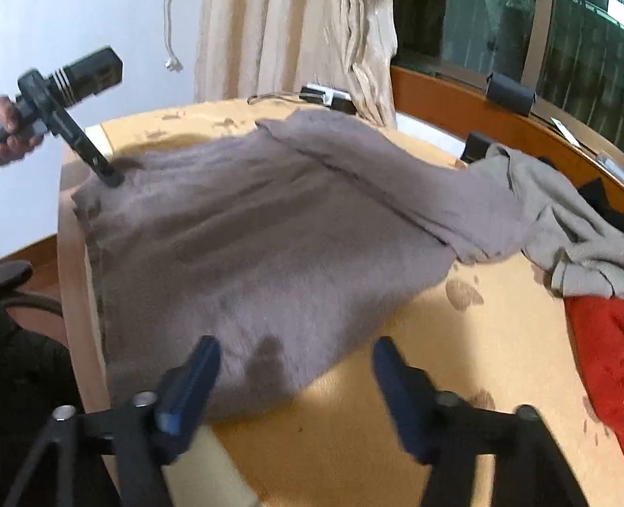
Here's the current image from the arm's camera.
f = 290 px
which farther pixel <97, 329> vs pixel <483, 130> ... pixel <483, 130>
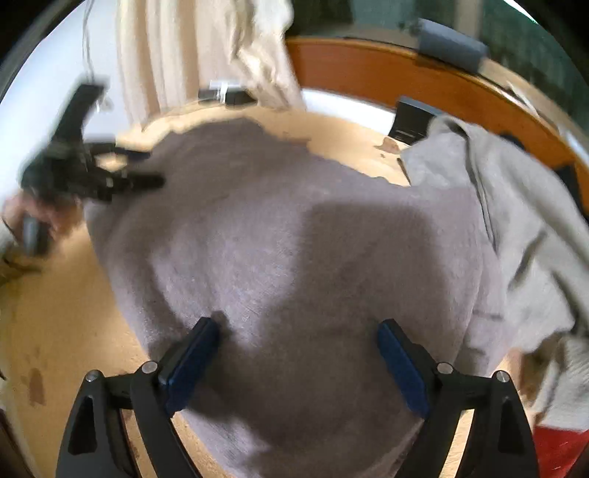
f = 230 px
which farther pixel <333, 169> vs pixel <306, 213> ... pixel <333, 169>
